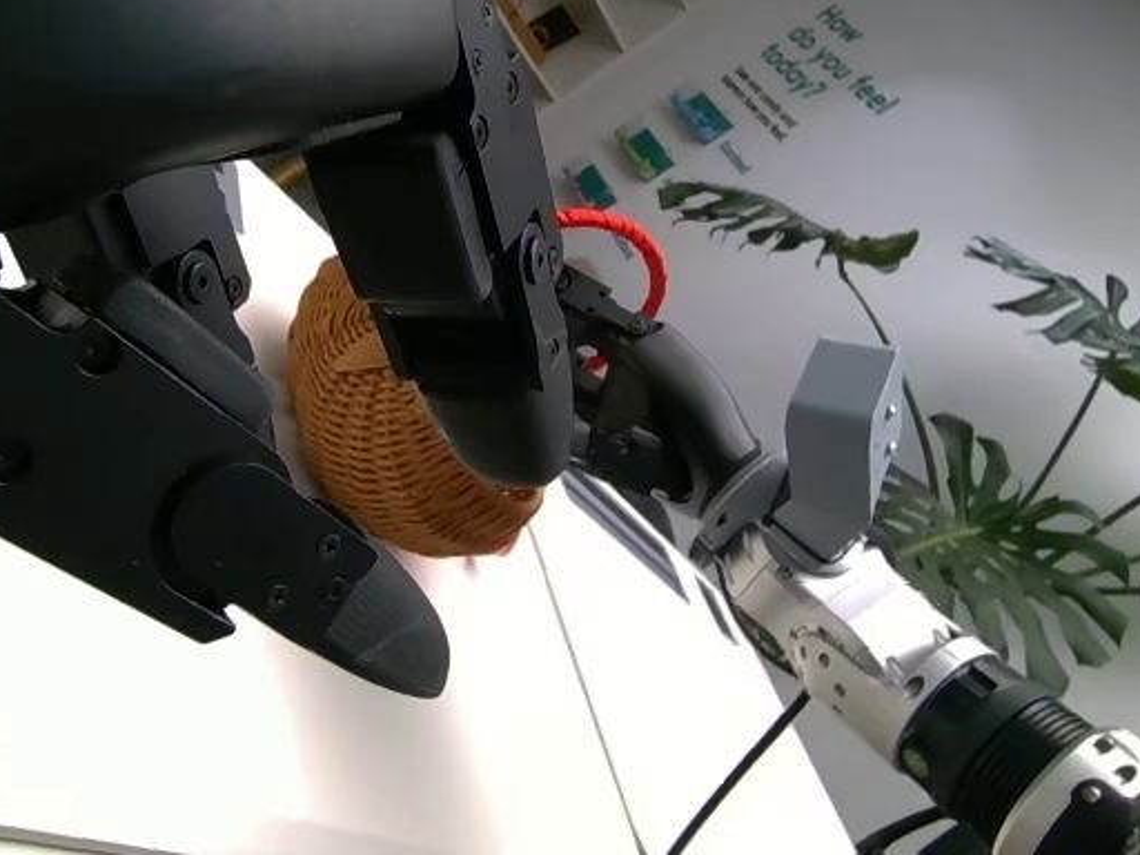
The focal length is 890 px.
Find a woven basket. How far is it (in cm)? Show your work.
Position in the image: (381, 459)
Edges: (291, 330), (486, 553)
Span in the image = √((486 − 291)² + (553 − 330)²) = 296 px
Actual span ≈ 15.1 cm
Depth = focal length × actual span ÷ span in the image = 890 × 15.1 ÷ 296 = 45.4 cm
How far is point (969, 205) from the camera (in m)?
2.594
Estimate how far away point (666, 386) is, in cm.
42.4
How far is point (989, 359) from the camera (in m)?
2.391
